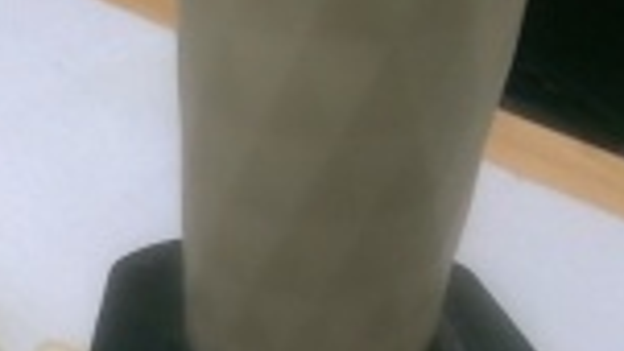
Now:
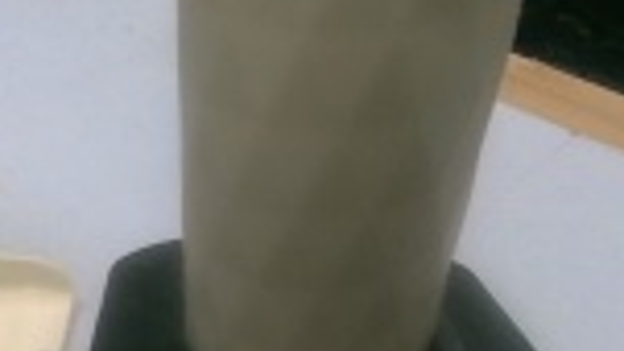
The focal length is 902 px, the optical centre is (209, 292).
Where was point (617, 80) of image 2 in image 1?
[530, 102]
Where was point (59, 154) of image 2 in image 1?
out of view
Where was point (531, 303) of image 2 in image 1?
out of view
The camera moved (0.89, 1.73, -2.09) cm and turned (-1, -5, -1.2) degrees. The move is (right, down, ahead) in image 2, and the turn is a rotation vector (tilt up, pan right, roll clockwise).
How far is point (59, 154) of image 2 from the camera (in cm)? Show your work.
Same point in image 1: out of view, so can't triangulate
Estimated depth ≈ 40.2 cm
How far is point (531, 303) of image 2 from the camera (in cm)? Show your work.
Same point in image 1: out of view, so can't triangulate
Estimated depth ≈ 34.1 cm
